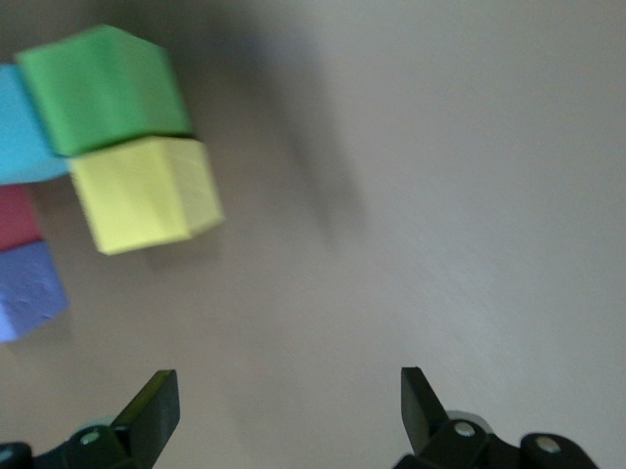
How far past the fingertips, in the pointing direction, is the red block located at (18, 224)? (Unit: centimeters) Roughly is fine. About 13 centimeters
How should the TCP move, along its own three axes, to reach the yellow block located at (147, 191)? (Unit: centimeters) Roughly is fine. Left by 9 centimeters, up by 8 centimeters, forward by 7 centimeters
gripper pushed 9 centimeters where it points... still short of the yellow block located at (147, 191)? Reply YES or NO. NO
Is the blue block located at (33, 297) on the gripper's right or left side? Left
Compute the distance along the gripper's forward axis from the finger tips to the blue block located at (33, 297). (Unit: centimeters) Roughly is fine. About 13 centimeters
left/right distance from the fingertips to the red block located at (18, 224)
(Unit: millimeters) Left by 218 millimeters
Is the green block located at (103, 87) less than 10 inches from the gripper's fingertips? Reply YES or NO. YES
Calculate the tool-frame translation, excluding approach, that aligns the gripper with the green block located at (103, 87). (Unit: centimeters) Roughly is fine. Left by 11 centimeters, up by 14 centimeters
